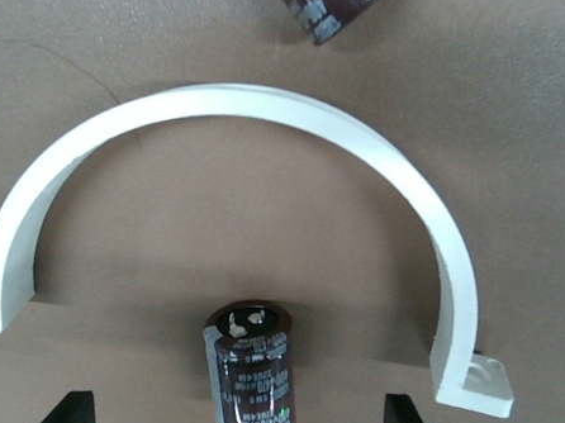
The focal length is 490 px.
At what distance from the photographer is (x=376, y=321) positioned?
18.1cm

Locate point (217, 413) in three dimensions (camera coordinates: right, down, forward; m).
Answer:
(-0.023, 0.071, 0.169)

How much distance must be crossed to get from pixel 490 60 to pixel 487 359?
0.105 metres

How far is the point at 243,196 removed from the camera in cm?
16.7

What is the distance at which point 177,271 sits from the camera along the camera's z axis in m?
0.177

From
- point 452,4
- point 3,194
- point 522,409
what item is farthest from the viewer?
point 522,409

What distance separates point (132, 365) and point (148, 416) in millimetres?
26

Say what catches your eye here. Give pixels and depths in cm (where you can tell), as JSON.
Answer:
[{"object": "dark electrolytic capacitor", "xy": [252, 388], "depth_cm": 15.9}, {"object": "white half-ring clamp", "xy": [228, 100]}]

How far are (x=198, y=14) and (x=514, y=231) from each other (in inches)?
4.91

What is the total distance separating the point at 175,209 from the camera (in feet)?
0.554

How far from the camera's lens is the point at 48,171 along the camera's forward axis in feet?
0.460

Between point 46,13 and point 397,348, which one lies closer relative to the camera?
point 46,13

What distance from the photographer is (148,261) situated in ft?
0.578

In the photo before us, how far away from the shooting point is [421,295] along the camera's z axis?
17.7 cm

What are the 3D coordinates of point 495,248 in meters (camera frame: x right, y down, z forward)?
(0.074, 0.013, 0.170)

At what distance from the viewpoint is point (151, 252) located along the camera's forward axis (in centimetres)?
17.5

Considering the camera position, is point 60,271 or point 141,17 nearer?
point 141,17

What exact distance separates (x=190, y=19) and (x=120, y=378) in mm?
138
